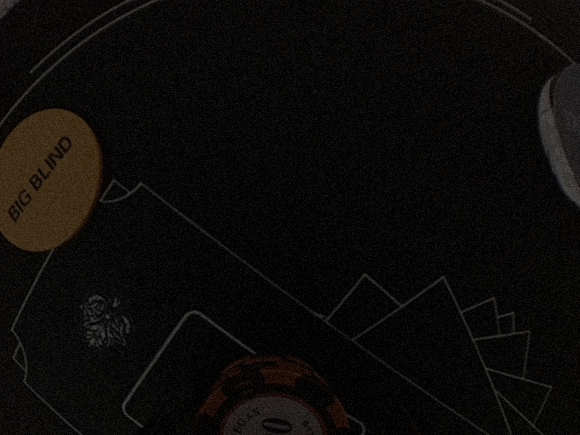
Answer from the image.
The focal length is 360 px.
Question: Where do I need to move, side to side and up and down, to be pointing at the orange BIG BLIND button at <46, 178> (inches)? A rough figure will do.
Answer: left by 3, up by 3

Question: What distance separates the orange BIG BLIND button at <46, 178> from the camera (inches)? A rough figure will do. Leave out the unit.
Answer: 4

